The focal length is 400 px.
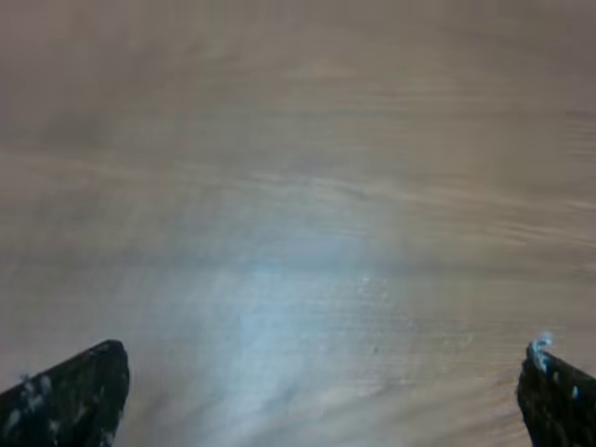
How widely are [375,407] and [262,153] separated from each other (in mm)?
210

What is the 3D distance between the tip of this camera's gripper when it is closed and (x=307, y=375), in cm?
19.3

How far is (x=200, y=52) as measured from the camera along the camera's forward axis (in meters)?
0.355

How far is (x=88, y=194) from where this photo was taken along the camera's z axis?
289 mm

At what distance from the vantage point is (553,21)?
1.646ft

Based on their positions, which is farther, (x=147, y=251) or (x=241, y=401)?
(x=147, y=251)

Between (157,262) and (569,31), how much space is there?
57.6cm

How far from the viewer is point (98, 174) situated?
296 millimetres

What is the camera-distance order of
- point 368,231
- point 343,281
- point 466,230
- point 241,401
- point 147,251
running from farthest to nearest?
point 466,230 → point 368,231 → point 343,281 → point 147,251 → point 241,401

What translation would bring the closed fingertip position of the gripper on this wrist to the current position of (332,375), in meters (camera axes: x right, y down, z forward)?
(0.017, 0.071, 0.183)

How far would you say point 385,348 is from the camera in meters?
0.293

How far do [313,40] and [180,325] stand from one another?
288mm

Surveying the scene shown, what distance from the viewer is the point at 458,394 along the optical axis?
29.2 centimetres

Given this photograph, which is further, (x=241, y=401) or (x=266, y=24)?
(x=266, y=24)

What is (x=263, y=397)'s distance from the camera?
0.264 m

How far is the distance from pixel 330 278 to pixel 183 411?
131 millimetres

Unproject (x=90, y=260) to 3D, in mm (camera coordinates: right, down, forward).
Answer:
(-135, 24, 273)

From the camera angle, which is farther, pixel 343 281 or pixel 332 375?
pixel 343 281

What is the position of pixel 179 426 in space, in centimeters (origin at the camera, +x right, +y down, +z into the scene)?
(-7.1, 12.3, 24.9)

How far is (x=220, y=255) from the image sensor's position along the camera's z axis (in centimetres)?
29.3

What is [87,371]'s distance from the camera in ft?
0.272

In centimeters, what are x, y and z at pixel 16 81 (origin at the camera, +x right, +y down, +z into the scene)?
(-20.5, -10.4, 30.9)

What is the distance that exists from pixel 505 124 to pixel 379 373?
29.3 centimetres

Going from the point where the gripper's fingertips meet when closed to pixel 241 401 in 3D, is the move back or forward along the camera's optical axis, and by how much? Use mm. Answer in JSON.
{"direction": "forward", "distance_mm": 166}

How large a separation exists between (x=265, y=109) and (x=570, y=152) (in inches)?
13.08

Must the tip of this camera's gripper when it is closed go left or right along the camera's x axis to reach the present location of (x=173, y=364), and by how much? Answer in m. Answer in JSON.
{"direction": "left", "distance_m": 0.085}

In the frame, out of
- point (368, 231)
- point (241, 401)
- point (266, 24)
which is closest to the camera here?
point (241, 401)
